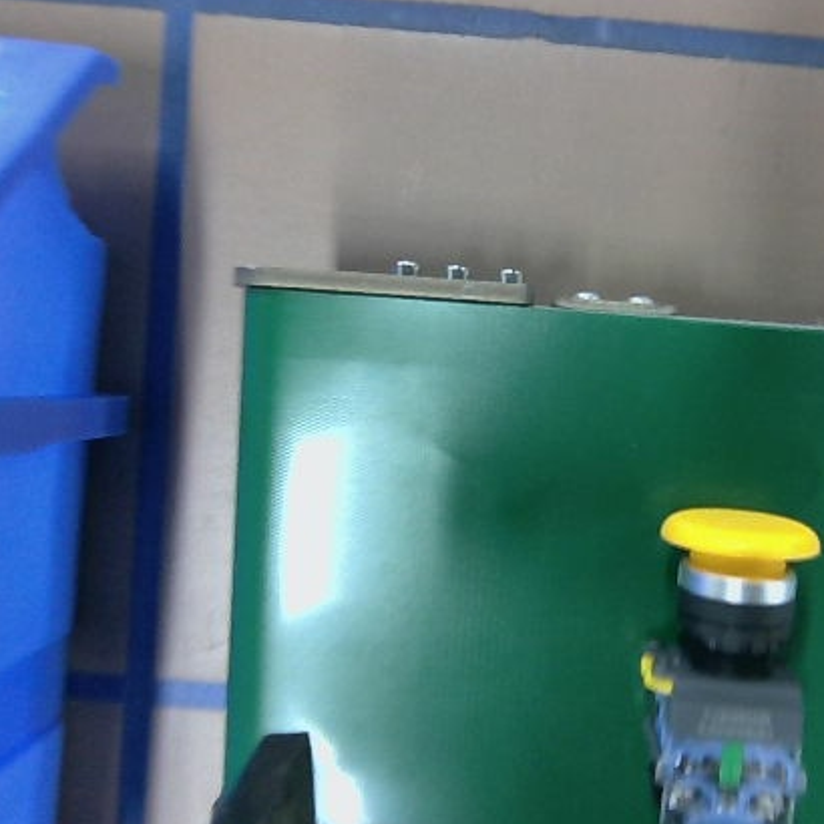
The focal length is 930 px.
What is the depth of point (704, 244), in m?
0.317
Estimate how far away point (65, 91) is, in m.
0.255
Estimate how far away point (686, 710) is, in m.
0.235
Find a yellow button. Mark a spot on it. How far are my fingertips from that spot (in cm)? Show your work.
Where the fingertips would meet: at (606, 749), depth ≈ 16.0 cm
Yellow button: at (744, 543), depth ≈ 24.4 cm
Ahead = object depth − fingertip depth = 24.4 − 16.0 = 8.4 cm
Right of the fingertips ≈ 4.3 cm
Down from the fingertips ≈ -2.4 cm
Straight-line distance = √(ahead² + right² + down²) = √(8.4² + 4.3² + (-2.4)²) = 9.7 cm
